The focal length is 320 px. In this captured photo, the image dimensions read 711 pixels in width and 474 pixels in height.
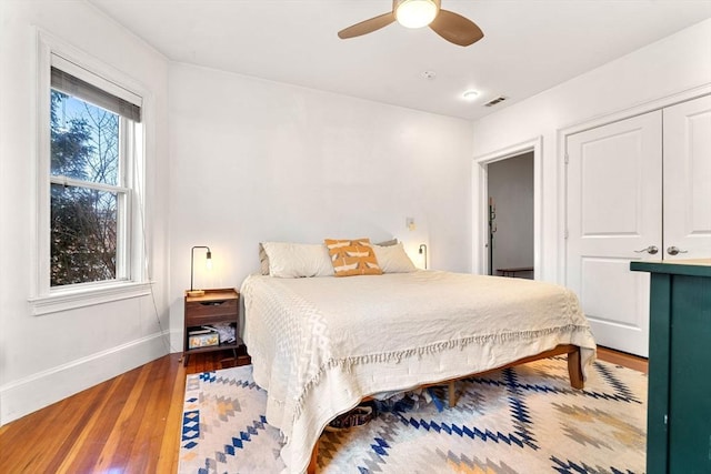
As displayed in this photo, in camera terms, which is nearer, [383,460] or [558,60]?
[383,460]

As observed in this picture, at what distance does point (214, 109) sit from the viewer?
3.09 metres

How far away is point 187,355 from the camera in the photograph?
8.65ft

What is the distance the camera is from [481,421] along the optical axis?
175 centimetres

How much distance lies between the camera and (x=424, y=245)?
162 inches

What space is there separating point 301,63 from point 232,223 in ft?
5.35

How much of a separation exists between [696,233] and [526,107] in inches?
80.4

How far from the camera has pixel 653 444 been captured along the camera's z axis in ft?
2.44

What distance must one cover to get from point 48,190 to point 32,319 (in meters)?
0.77

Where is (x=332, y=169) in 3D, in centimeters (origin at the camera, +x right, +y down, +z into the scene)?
(-25, -75, 360)

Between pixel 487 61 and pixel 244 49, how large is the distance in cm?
214

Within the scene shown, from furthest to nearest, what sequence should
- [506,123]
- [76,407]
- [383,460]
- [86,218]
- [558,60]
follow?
[506,123] > [558,60] > [86,218] > [76,407] > [383,460]

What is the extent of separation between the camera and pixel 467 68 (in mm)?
3061

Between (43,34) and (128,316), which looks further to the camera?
(128,316)

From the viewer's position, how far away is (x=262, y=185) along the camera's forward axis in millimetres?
3273

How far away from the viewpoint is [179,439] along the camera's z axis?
160 centimetres

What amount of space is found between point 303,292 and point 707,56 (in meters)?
3.36

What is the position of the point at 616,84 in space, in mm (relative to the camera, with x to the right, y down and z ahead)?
(2338, -1366, 2906)

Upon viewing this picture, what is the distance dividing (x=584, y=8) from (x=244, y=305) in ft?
11.1

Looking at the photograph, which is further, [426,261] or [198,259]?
[426,261]

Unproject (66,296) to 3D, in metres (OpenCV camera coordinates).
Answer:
(-1.84, 0.38, 2.06)

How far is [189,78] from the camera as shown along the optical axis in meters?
3.00

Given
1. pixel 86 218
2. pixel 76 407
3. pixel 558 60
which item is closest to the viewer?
pixel 76 407
